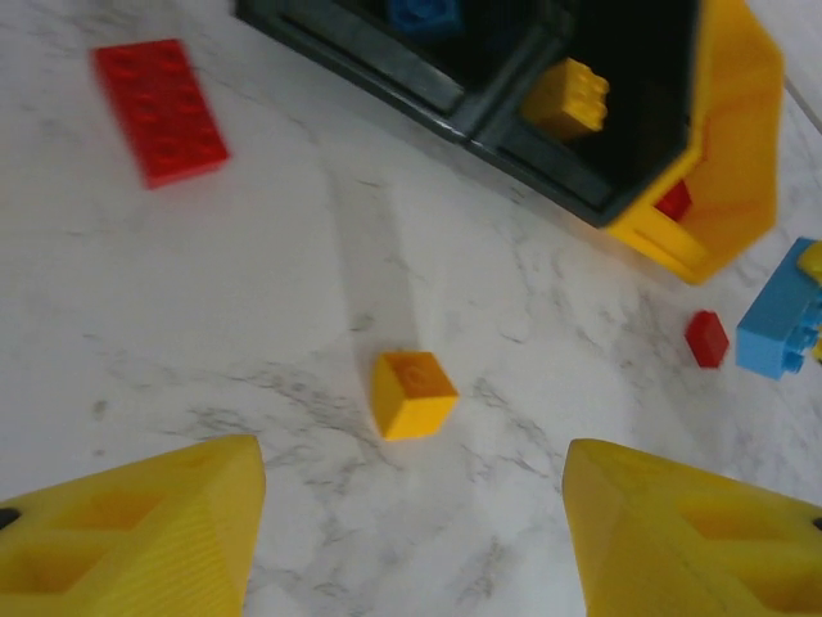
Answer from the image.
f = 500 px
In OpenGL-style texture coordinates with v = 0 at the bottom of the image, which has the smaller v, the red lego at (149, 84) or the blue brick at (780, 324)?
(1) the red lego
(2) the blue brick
(2)
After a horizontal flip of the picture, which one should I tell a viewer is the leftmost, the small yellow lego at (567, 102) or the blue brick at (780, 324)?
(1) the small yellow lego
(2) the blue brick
(2)
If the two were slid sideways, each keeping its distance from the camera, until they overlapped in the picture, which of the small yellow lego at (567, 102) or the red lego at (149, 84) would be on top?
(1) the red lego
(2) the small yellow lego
(1)
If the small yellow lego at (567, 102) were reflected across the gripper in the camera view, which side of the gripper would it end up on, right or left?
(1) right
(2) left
(2)
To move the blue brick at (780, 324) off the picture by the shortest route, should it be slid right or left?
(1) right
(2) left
(1)
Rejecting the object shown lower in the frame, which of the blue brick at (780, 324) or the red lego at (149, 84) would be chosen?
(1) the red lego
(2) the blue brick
(1)
